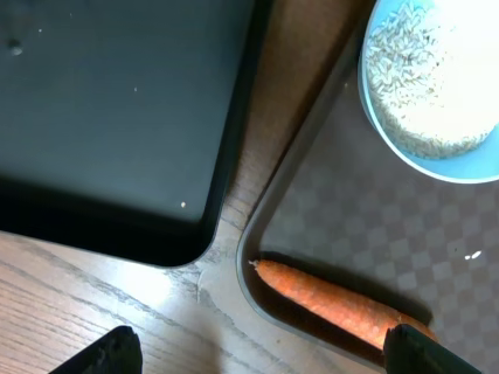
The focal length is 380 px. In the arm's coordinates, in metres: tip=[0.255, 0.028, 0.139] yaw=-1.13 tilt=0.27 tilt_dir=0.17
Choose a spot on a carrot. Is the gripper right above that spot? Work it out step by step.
Carrot: at (333, 306)
Where the gripper would land: (241, 217)
Gap right in the picture ≈ 0.057 m
Gap up in the picture ≈ -0.052 m
Picture right, in the arm's axes = (cos(yaw), sin(yaw)) = (cos(-1.13), sin(-1.13)) = (0.427, -0.904)
Picture up, in the arm's axes = (-sin(yaw), cos(yaw)) = (0.904, 0.427)
Move = gap right × picture right + gap up × picture up = 0.057 × (0.427, -0.904) + (-0.052) × (0.904, 0.427) = (-0.023, -0.074) m
Goal = tip + move = (0.255, 0.028) + (-0.023, -0.074) = (0.232, -0.046) m
Distance to move = √((-0.023)² + (-0.074)²) = 0.077 m
Lined up (within 0.02 m)? 0.077 ≥ 0.02, so no
